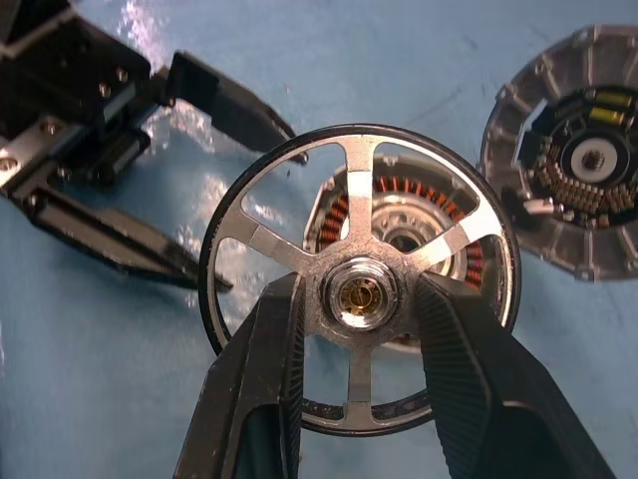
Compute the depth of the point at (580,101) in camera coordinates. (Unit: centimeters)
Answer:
approx. 15 cm
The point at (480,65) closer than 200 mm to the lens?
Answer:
no
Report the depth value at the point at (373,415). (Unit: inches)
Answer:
approx. 4 in
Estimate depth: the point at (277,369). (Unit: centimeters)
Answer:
approx. 7 cm
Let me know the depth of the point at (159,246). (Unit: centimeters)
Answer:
approx. 15 cm
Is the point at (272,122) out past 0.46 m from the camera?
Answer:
no
